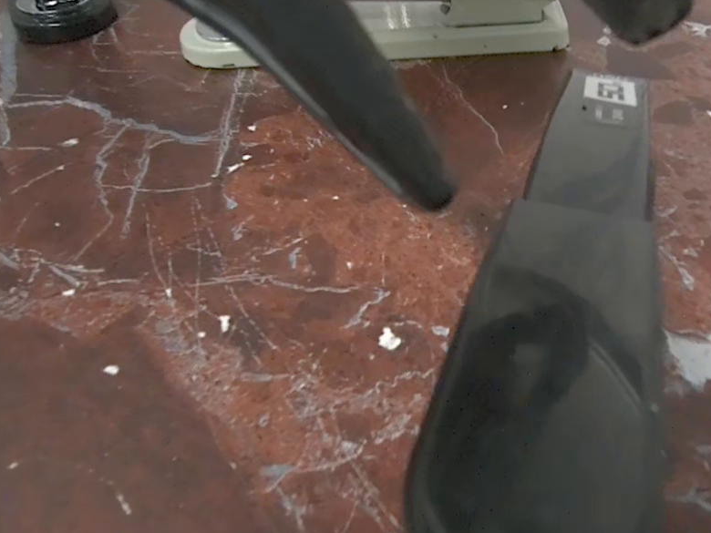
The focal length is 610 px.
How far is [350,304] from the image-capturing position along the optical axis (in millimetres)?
167

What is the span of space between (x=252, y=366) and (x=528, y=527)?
0.107m

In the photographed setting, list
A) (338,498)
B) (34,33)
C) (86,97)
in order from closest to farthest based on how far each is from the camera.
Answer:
1. (338,498)
2. (86,97)
3. (34,33)

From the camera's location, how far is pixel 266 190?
20.4cm

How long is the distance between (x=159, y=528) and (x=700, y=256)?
14.2 cm

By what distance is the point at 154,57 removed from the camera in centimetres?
26.9

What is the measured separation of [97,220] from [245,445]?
9.2 centimetres

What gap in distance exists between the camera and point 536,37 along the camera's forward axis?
0.768ft

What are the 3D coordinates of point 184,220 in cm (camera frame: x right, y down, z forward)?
(-4.7, -1.3, 20.0)

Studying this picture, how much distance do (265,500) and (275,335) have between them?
0.040 m

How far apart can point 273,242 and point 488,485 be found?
13.1 cm

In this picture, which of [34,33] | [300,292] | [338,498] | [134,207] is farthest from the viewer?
[34,33]

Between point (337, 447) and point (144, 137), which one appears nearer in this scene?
point (337, 447)

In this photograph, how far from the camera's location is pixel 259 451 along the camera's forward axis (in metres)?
0.145

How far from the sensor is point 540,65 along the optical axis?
0.231m

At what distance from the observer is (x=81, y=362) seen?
171mm

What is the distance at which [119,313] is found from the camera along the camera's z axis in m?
0.179

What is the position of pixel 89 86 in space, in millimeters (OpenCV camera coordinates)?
(-95, -64, 260)

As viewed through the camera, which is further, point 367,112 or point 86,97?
point 86,97

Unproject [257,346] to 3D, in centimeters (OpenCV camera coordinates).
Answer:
(-2.2, 1.8, 16.4)

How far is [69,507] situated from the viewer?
0.146 metres

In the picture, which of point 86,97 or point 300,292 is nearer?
point 300,292
